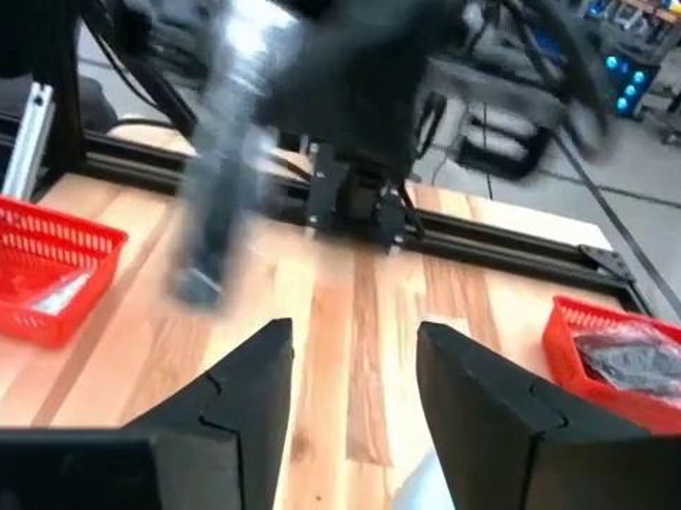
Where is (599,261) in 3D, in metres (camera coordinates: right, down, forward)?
(0.353, 0.009, 0.652)

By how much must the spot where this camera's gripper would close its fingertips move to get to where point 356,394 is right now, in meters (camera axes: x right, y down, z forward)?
(0.010, 0.106, 0.304)

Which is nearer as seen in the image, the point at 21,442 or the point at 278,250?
the point at 21,442

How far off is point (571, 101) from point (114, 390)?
1.183 feet

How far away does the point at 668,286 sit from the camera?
2.471 meters

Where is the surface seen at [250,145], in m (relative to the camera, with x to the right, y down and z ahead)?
(-0.022, -0.027, 0.112)

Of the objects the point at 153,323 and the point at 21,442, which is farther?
the point at 153,323

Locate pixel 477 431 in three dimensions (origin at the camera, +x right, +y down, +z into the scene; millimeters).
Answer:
(22, 29, 76)

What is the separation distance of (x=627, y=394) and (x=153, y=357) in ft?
1.362

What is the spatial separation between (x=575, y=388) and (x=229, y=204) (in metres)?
0.429

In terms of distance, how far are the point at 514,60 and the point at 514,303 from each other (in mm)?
449

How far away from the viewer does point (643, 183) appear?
137.32 inches

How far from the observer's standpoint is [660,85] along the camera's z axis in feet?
15.566

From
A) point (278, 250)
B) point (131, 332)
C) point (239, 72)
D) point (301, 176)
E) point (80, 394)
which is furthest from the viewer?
point (301, 176)

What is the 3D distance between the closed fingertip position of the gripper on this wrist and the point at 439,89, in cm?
10.1

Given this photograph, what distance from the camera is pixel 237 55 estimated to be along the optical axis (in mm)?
110

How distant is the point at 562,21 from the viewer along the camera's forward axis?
0.147m

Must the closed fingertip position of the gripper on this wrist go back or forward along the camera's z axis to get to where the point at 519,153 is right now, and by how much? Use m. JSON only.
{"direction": "forward", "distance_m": 0.072}

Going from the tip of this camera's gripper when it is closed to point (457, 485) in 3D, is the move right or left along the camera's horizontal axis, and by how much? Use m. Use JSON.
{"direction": "right", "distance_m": 0.017}

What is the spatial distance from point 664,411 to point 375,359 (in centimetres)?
26.1

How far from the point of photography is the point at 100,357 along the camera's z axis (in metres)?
0.373

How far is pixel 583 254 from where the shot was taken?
66.2cm

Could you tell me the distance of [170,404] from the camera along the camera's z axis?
2.50 inches

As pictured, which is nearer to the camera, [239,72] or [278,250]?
[239,72]

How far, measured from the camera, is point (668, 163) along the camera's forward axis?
3924 millimetres

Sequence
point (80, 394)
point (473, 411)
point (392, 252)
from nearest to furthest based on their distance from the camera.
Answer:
point (473, 411), point (80, 394), point (392, 252)

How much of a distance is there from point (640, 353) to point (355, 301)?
0.889 ft
